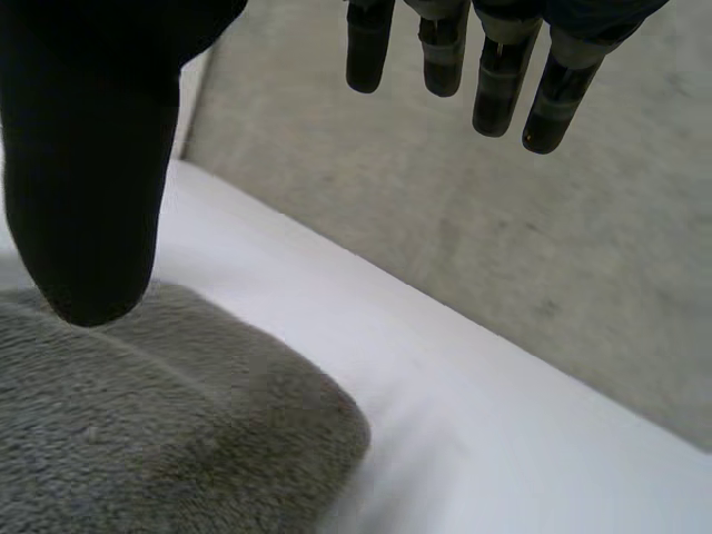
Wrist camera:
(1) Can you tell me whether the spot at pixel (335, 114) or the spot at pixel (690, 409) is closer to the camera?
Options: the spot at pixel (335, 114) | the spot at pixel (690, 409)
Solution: the spot at pixel (690, 409)
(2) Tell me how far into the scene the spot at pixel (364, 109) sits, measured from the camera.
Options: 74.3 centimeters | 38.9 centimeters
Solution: 74.3 centimeters
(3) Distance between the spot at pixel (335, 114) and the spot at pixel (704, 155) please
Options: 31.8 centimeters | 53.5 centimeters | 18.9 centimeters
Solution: 53.5 centimeters
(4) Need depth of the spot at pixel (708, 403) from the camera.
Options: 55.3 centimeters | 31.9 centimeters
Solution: 55.3 centimeters
